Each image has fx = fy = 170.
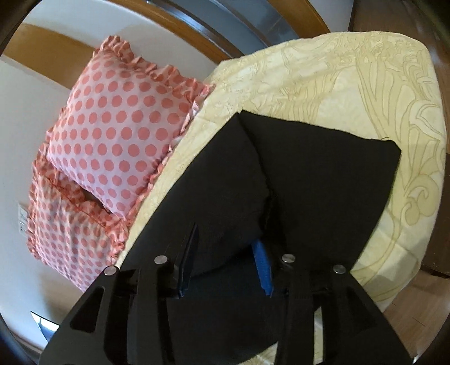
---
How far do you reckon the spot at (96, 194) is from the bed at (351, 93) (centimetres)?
Going straight from the spot at (96, 194) to the bed at (351, 93) covers 56.6 centimeters.
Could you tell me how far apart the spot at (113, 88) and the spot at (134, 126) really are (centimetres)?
Measured in 3D, the distance from the spot at (113, 88) to the spot at (134, 126) is 12.3 centimeters.
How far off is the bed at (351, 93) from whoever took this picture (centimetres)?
From the lens, the bed at (351, 93) is about 10.4 centimeters away.
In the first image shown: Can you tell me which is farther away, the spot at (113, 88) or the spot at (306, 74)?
Depth comparison of the spot at (113, 88) and the spot at (306, 74): the farther is the spot at (113, 88).
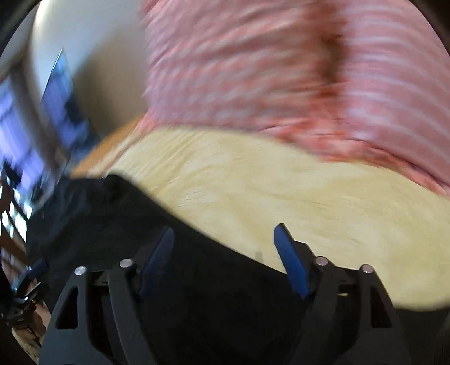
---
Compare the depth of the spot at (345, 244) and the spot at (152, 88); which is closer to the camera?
Comparing how far the spot at (345, 244) and the spot at (152, 88) are from the camera, the nearer is the spot at (345, 244).
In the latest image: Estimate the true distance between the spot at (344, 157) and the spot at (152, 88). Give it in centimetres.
As the crow flies, the spot at (344, 157) to the spot at (152, 88) is 44.0 centimeters.
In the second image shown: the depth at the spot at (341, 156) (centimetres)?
From the look of it, the spot at (341, 156) is 17.2 centimeters from the camera.
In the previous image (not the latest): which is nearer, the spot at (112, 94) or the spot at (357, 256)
In the comparison between the spot at (112, 94) and the spot at (357, 256), the closer to the camera is the spot at (357, 256).
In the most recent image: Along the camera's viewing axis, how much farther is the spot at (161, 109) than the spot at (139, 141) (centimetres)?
The range offset of the spot at (161, 109) beyond the spot at (139, 141) is 10.9 centimeters.
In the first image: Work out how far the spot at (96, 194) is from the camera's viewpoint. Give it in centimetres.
The spot at (96, 194) lies at roughly 39.0 centimeters from the camera.
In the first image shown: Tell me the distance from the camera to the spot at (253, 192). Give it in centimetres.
From where the picture was taken, the spot at (253, 192) is about 13.5 centimeters away.
